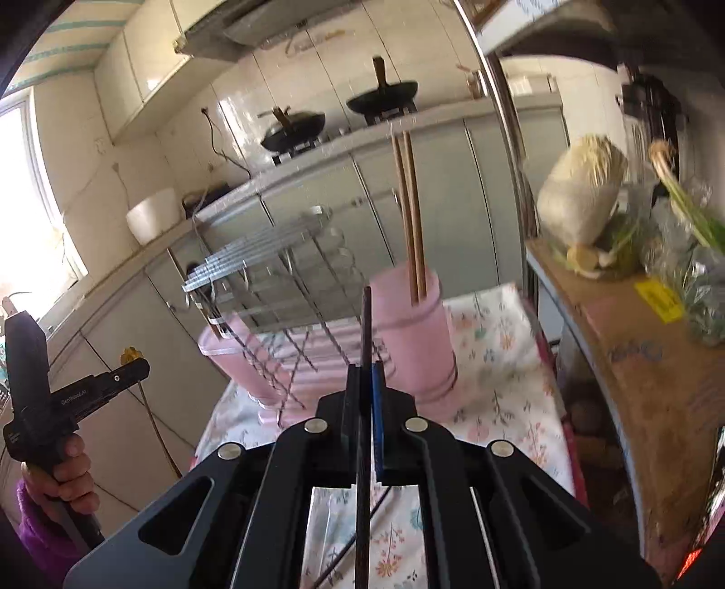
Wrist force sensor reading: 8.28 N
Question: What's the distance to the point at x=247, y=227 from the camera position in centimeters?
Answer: approximately 107.3 cm

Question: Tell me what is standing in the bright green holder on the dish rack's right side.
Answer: The holder on the right side of the rack is pink, not green, and wooden sticks are standing in it.

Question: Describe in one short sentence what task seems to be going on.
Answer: A hand-held gripper seems to be handling a thin, dark stick-like utensil near a pink dish rack.

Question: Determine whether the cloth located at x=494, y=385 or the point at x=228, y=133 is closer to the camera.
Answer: the cloth located at x=494, y=385

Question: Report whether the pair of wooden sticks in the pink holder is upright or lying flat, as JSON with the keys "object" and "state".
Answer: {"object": "pair of wooden sticks", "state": "upright"}

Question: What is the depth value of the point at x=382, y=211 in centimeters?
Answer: approximately 96.9 cm

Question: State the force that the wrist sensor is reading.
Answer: The wrist force sensor reads 8.28 N.

